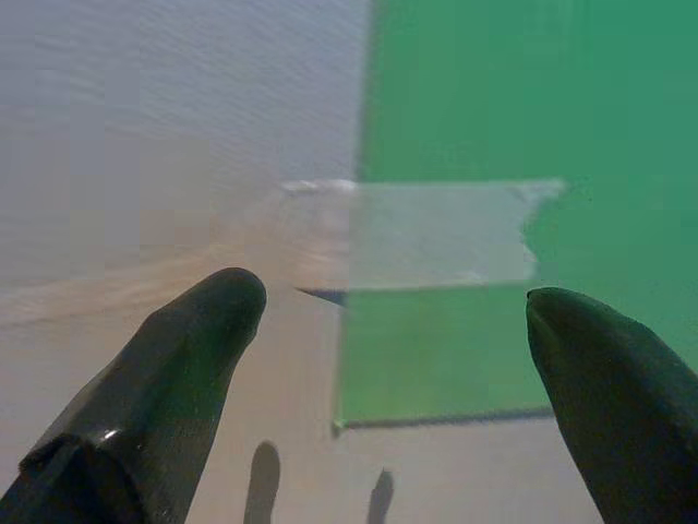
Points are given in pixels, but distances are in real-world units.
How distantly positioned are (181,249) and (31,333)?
6.7cm

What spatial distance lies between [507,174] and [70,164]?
0.421 feet

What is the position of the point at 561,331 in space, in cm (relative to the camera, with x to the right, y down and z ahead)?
(4.0, 1.3, 8.6)

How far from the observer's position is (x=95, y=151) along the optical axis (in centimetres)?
12.1

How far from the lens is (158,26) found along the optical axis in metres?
0.106

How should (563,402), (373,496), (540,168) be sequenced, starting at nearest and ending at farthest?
(563,402) → (540,168) → (373,496)

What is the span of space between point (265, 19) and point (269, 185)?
0.045 meters

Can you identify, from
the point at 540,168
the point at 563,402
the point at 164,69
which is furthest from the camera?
the point at 540,168

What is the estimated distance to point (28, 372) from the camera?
6.67 inches

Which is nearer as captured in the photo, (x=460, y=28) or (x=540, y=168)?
(x=460, y=28)

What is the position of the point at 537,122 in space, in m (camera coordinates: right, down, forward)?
(0.054, -0.042, 0.130)

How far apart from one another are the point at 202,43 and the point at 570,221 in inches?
5.07

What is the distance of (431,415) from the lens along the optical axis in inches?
8.88

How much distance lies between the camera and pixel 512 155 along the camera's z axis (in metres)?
0.136

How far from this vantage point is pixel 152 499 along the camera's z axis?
0.204ft

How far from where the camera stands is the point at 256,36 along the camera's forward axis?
0.363 feet

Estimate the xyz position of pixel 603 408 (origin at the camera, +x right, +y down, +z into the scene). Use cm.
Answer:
(4.2, 2.4, 7.5)

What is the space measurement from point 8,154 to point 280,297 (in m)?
0.091

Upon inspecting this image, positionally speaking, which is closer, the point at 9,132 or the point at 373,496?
the point at 9,132

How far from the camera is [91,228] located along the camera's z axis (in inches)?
5.30

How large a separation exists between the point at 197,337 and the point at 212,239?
7.7cm

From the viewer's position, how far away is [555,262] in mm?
167
